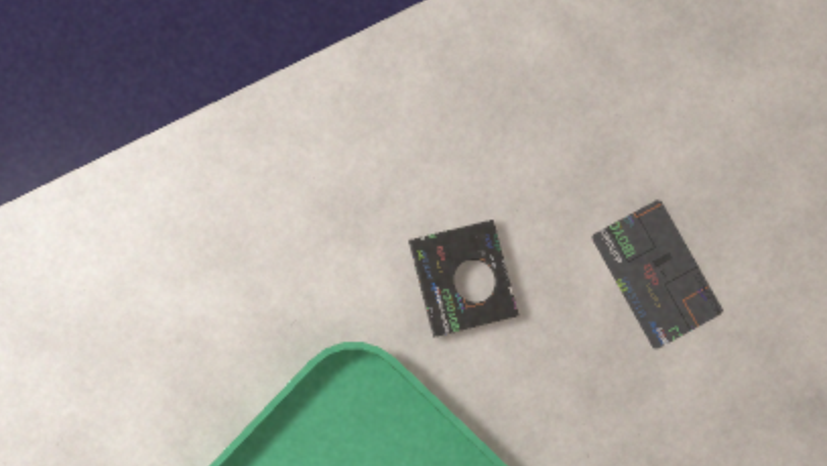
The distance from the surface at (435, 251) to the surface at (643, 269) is 13.9cm.
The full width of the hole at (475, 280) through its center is 2.8cm.
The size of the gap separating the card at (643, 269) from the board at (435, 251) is 6.2cm.
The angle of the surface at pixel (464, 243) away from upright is 90°.
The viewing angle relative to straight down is 10°.
